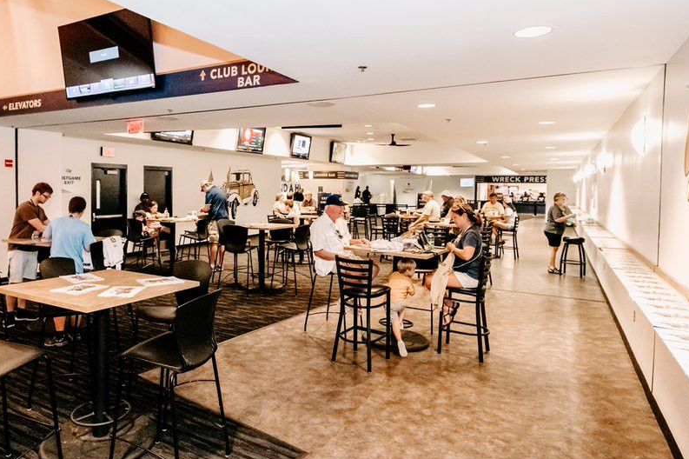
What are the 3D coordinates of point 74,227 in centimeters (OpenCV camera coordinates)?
(-253, -2, 409)

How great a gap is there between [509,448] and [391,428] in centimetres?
72

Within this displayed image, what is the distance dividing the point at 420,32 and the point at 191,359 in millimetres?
2488

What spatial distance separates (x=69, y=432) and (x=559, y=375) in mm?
3931

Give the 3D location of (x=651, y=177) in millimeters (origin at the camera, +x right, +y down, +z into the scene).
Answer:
(2771, -494, 4811)

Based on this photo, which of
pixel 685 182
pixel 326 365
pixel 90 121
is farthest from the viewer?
pixel 90 121

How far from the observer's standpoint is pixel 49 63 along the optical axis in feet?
18.7

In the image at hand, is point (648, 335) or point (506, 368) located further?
point (506, 368)

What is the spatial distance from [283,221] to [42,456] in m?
7.72

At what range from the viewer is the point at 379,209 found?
24798 millimetres

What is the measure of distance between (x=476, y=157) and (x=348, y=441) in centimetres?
1346

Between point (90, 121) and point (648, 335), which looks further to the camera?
point (90, 121)

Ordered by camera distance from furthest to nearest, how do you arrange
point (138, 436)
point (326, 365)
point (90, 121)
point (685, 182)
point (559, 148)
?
point (559, 148) → point (90, 121) → point (326, 365) → point (685, 182) → point (138, 436)

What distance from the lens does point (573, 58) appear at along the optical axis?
3.87 m

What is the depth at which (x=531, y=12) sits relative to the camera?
284cm

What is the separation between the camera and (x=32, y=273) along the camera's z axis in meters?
4.84

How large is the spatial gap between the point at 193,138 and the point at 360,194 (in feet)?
43.0

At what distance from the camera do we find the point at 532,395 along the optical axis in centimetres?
402

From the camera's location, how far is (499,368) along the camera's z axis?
4.58m

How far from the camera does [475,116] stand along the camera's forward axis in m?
6.65

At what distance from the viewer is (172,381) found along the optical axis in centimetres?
258

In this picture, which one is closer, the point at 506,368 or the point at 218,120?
the point at 506,368

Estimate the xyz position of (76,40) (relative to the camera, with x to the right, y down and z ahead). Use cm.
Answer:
(-316, -223, 506)
